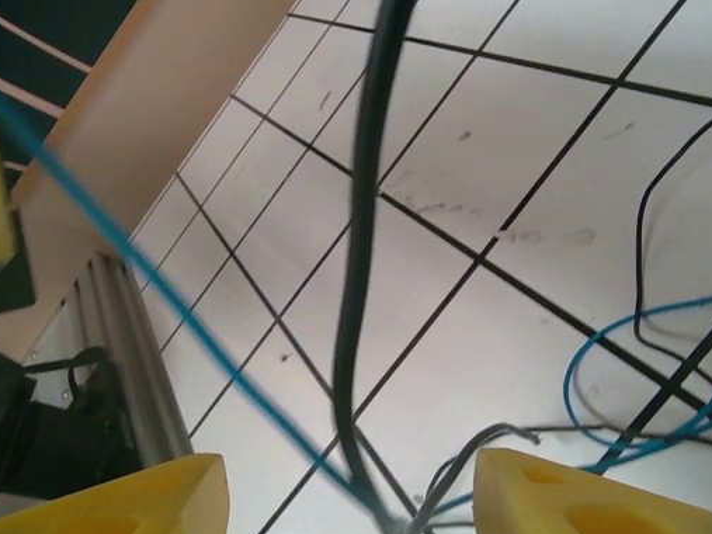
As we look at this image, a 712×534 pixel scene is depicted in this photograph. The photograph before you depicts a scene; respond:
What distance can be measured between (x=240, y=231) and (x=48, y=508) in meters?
0.369

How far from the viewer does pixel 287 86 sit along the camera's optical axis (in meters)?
0.491

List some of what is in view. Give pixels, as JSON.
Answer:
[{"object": "black cable", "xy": [360, 284]}, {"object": "blue cable", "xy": [170, 298]}]

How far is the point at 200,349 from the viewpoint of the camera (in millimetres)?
394

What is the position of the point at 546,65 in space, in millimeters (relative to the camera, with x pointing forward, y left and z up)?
(288, -98, 103)

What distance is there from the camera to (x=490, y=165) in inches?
11.15

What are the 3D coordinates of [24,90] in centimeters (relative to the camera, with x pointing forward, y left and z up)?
(55.0, 33.6, 17.9)

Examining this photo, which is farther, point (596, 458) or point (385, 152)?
point (385, 152)

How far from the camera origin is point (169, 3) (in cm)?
58.0

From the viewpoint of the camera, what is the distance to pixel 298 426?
0.971 feet

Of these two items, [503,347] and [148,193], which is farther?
[148,193]

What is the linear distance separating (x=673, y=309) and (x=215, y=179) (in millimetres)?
405

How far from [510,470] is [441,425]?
160 millimetres

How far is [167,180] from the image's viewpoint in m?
0.652

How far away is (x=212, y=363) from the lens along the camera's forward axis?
0.377 meters

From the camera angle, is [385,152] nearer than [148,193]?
Yes

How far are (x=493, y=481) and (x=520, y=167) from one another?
0.696ft

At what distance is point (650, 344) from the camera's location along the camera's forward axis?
0.636 feet
